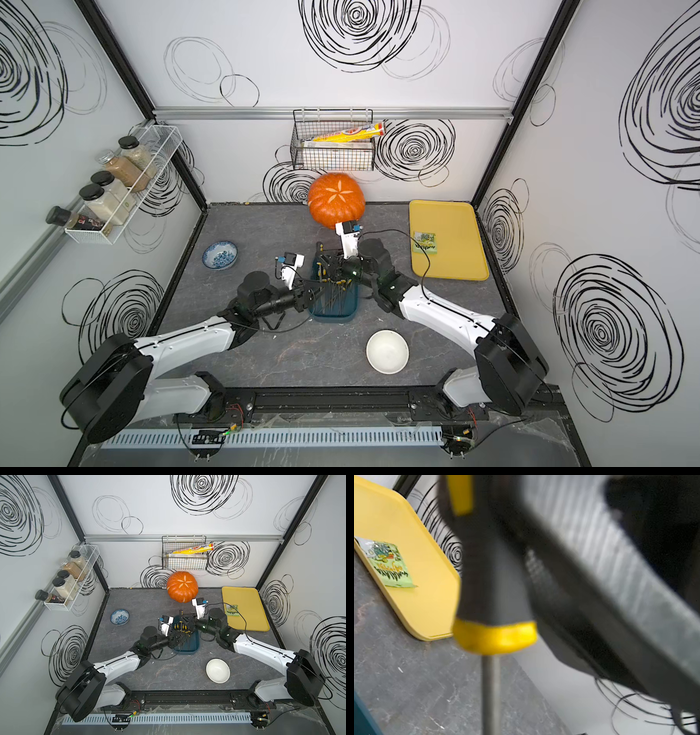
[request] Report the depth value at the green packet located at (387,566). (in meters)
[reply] approximately 0.477 m
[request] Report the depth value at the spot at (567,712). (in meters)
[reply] approximately 0.720 m
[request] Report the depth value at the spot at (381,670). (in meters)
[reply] approximately 0.331 m
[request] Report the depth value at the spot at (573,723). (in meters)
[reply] approximately 0.721 m
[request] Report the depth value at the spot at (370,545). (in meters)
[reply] approximately 0.471 m
